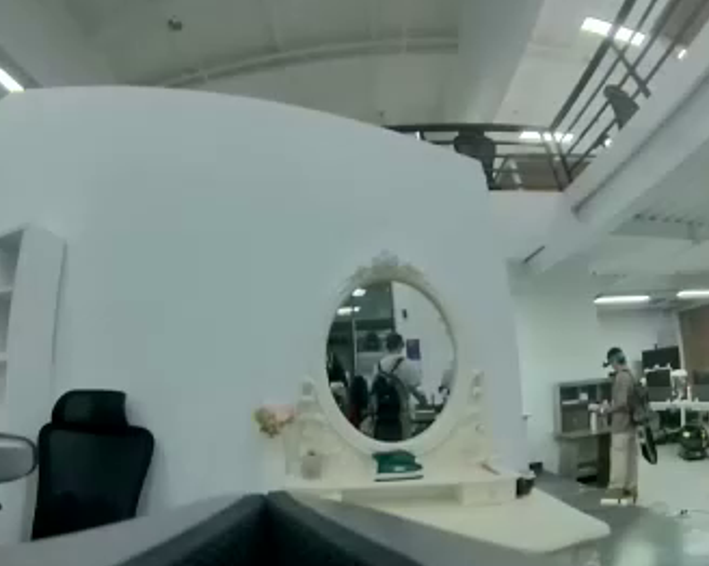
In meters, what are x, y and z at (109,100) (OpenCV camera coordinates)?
(-1.487, -1.274, 1.614)

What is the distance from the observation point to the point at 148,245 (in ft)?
4.133

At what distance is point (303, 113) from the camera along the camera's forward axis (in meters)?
1.518

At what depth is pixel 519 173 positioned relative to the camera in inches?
144.68

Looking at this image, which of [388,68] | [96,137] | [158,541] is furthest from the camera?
[388,68]

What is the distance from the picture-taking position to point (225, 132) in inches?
58.03

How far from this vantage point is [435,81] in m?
5.272

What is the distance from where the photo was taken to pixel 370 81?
5286 millimetres

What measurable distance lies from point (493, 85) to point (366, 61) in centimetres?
202.6

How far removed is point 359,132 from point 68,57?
5799 mm

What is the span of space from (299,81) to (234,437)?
583.5 cm

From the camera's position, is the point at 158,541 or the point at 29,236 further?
the point at 29,236

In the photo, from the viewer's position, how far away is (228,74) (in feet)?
16.414

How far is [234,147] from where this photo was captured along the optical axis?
4.714 ft

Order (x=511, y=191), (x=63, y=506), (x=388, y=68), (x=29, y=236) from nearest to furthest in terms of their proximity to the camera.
(x=63, y=506) < (x=29, y=236) < (x=511, y=191) < (x=388, y=68)

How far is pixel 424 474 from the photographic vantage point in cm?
94.8

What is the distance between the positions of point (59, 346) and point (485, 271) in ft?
6.195

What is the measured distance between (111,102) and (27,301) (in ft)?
4.697

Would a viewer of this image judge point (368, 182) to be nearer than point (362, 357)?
No

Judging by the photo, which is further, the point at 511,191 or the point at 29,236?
the point at 511,191

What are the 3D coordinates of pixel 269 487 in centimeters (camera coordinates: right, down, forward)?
(-25.5, 68.0, 92.4)

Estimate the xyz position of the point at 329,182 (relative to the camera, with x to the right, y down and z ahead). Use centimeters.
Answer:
(-9.4, -42.2, 136.9)

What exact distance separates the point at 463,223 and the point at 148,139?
1.610 m
